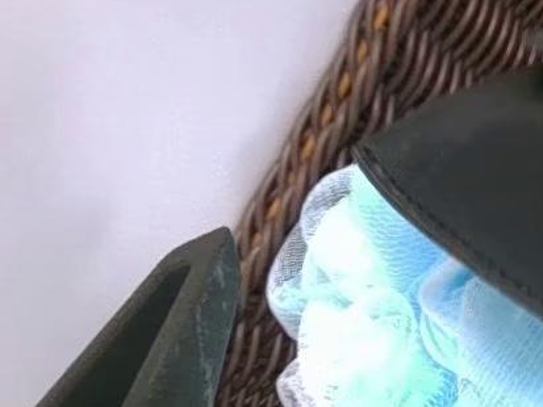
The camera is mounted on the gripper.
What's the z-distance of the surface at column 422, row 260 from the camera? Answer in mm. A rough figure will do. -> 198 mm
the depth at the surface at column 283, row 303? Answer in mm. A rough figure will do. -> 232 mm
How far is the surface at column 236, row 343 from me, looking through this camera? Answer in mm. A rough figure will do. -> 259 mm
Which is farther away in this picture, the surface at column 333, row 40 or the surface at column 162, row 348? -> the surface at column 333, row 40
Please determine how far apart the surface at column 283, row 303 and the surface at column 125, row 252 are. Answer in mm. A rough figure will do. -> 51 mm
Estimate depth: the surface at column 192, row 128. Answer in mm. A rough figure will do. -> 250 mm
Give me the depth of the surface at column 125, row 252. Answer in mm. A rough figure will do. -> 257 mm
